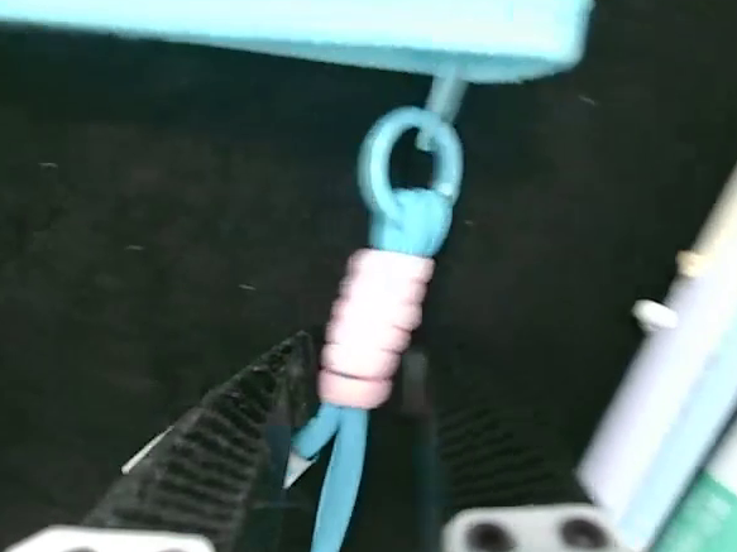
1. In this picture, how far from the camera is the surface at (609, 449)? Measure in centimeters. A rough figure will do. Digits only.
13
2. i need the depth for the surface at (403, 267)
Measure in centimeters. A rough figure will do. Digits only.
12
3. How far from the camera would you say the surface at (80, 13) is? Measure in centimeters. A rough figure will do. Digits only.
10
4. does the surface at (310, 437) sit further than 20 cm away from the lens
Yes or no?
No
